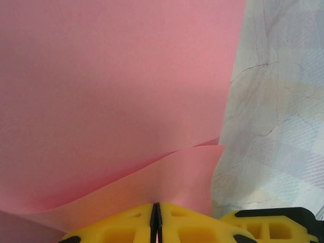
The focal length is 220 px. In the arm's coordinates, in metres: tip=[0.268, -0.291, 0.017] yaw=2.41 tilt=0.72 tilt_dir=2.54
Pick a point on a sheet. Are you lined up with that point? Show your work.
Sheet: at (102, 92)
Going straight down, the gripper lands at: (152, 211)
Offset right in the image ≈ -0.019 m
Offset up in the image ≈ 0.054 m
Image right, in the arm's axes = (cos(yaw), sin(yaw)) = (cos(2.41), sin(2.41)) = (-0.744, 0.668)
Image up, in the arm's axes = (-sin(yaw), cos(yaw)) = (-0.668, -0.744)
Move = offset right × image right + offset up × image up = -0.019 × (-0.744, 0.668) + 0.054 × (-0.668, -0.744) = (-0.022, -0.053) m
New position = tip + move = (0.268, -0.291) + (-0.022, -0.053) = (0.246, -0.344) m
Length of the move = √((-0.022)² + (-0.053)²) = 0.057 m
Lined up (within 0.02 m)? 0.057 ≥ 0.02, so no
